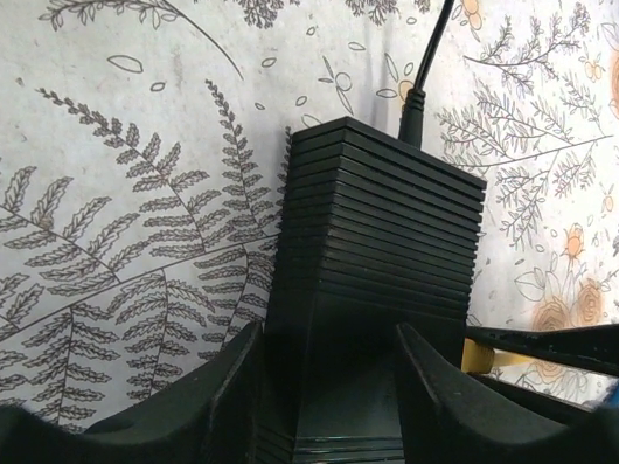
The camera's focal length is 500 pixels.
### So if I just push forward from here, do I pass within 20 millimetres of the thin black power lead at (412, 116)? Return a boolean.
False

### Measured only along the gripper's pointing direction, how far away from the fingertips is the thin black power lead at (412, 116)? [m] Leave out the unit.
0.070

